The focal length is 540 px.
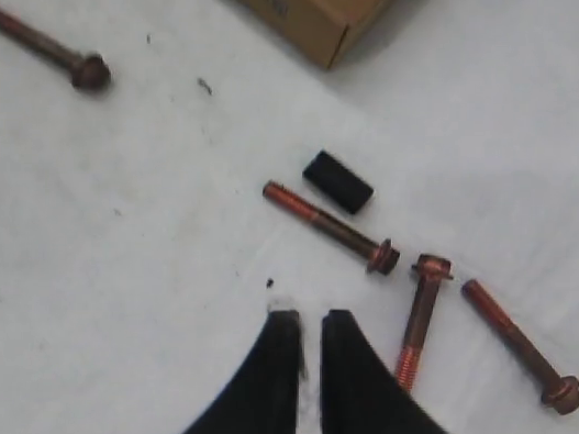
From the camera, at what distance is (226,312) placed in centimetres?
26.7

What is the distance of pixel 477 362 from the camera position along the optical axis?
0.909 ft

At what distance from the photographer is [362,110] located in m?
0.30

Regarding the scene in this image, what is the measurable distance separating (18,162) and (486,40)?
10.74 inches

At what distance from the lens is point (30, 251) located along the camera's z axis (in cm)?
26.2

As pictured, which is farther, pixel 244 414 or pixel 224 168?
pixel 224 168

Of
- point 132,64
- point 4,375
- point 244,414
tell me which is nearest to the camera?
point 244,414

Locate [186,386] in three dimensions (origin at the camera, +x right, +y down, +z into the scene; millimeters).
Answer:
(-48, 79, 259)

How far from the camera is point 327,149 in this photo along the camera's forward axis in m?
0.29

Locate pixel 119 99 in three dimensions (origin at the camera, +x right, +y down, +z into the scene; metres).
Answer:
(-0.091, -0.063, 0.284)

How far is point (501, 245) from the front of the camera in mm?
291

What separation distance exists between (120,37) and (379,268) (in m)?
0.19

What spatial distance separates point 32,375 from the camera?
252 millimetres

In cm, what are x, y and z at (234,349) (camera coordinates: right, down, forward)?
(-2.6, 6.4, 26.4)

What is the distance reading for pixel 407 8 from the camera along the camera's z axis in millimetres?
317

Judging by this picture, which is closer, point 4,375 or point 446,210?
point 4,375

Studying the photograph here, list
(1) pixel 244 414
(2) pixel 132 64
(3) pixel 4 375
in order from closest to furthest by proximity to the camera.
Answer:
(1) pixel 244 414 → (3) pixel 4 375 → (2) pixel 132 64

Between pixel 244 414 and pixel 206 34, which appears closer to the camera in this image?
pixel 244 414

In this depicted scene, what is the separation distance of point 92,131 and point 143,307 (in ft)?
0.31

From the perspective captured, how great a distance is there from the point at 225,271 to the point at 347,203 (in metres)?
0.07

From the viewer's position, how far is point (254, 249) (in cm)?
27.5

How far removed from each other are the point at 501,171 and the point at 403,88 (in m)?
0.07

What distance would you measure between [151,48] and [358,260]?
6.40 inches
